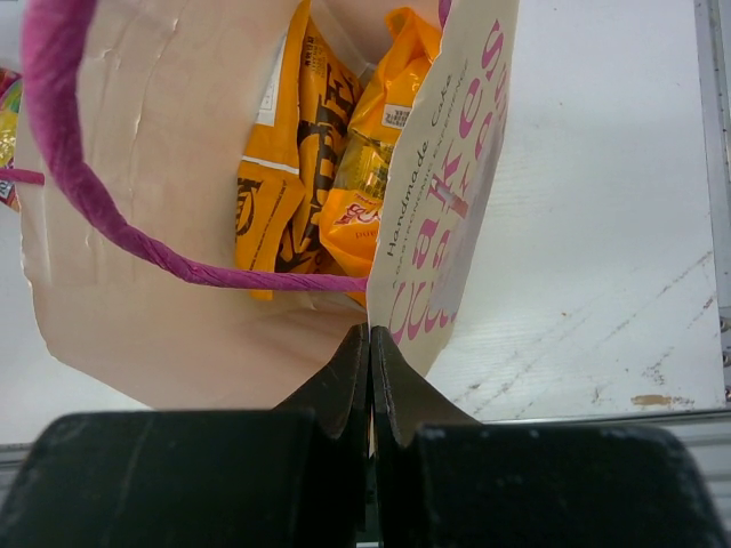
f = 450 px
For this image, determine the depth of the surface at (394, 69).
24.7cm
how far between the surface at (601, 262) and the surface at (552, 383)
10.9cm
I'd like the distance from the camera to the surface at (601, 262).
37.1cm
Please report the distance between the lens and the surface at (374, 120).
25.5cm
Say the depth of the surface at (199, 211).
25.9cm
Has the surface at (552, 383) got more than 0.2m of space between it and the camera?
yes
